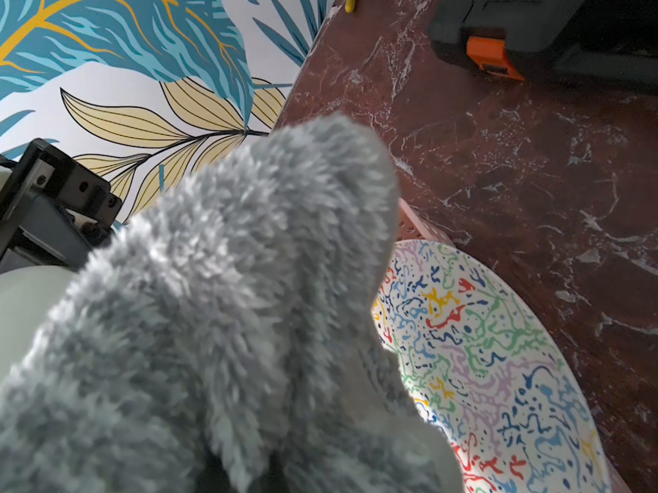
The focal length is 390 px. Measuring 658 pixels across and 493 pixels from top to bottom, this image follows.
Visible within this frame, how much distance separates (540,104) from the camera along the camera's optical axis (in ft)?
1.287

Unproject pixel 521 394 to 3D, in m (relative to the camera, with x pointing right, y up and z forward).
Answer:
(0.111, -0.083, 0.271)

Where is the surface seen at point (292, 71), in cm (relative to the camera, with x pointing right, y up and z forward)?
(-7.7, 31.5, 73.7)

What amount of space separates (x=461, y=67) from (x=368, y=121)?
0.120 m

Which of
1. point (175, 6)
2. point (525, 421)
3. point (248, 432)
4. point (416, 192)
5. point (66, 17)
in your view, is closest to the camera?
point (248, 432)

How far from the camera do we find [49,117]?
0.528 meters

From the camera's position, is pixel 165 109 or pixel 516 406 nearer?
pixel 516 406

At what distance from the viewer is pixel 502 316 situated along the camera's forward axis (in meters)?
0.278

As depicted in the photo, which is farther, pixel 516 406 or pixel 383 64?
pixel 383 64

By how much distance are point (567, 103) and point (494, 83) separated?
71mm

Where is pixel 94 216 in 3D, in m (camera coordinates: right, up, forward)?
(-0.155, 0.019, 0.228)

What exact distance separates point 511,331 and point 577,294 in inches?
4.02

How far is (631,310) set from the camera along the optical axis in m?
0.322

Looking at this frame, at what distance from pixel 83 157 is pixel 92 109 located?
79mm

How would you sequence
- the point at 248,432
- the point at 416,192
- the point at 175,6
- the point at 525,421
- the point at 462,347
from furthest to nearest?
the point at 175,6
the point at 416,192
the point at 462,347
the point at 525,421
the point at 248,432

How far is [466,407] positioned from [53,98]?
0.652 metres

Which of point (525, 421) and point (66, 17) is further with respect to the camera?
point (66, 17)

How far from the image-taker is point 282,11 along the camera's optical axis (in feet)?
2.209

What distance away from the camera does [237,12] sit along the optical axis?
628mm

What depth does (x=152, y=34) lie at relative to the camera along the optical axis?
0.565 m

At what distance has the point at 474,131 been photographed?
1.402 ft

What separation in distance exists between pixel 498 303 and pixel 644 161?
15.9 centimetres

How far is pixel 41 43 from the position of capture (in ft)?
1.581
